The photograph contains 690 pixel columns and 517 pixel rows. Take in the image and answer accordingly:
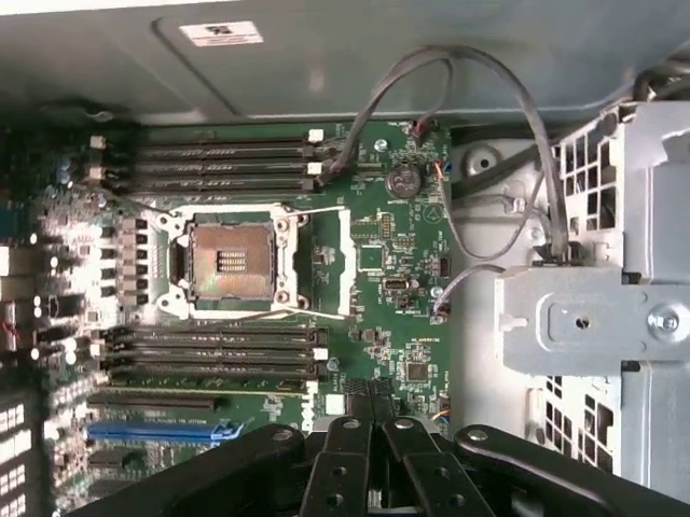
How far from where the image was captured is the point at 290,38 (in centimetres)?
17.7

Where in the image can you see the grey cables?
(528, 117)

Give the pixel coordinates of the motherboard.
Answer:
[378,260]

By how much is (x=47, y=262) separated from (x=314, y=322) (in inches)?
7.67

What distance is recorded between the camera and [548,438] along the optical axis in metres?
0.274

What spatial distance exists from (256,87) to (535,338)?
0.192 m

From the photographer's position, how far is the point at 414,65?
18.2cm

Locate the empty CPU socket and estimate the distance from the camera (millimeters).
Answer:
(228, 262), 285 millimeters

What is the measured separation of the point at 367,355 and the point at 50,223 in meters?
0.241

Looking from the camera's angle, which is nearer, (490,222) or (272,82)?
(272,82)

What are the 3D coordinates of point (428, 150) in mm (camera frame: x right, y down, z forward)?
(55, -74, 275)

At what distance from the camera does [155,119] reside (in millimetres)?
286

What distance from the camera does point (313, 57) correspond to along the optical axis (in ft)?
0.639

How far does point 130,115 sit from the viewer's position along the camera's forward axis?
0.281m

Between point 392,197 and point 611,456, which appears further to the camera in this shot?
point 392,197

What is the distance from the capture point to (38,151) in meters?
0.297

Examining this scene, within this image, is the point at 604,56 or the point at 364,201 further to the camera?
the point at 364,201

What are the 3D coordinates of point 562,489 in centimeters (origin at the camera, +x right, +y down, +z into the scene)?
(4.3, 4.4, 8.2)

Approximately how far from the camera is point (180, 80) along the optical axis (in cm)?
22.1

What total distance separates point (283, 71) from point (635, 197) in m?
0.177

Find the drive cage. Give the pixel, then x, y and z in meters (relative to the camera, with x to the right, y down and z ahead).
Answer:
(603, 313), at (0.117, 0.023, 0.190)
